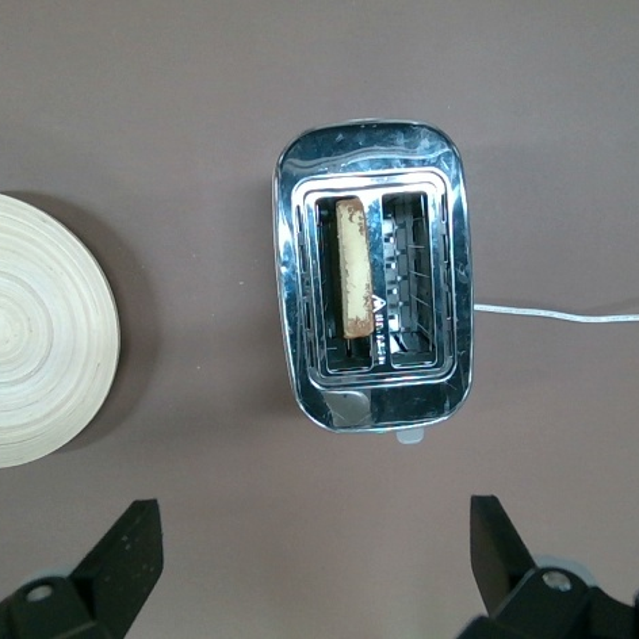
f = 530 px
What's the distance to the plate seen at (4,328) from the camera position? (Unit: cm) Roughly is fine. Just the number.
58
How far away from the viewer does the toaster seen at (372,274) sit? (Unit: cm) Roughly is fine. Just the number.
41
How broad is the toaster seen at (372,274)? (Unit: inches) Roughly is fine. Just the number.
6
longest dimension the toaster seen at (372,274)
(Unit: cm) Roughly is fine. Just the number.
25
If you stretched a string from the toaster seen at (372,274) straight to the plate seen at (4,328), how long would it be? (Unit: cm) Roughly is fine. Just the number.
44
